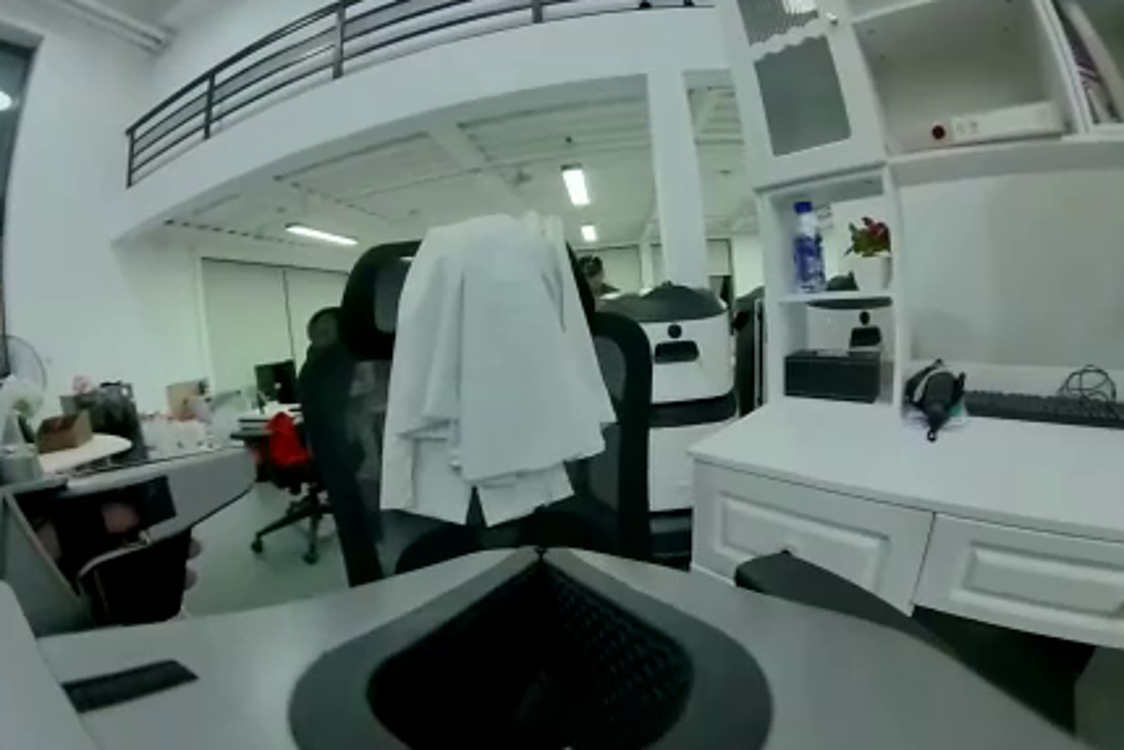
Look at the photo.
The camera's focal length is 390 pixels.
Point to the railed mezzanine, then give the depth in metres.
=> x=425, y=17, 2.26 meters
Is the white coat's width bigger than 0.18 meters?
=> yes
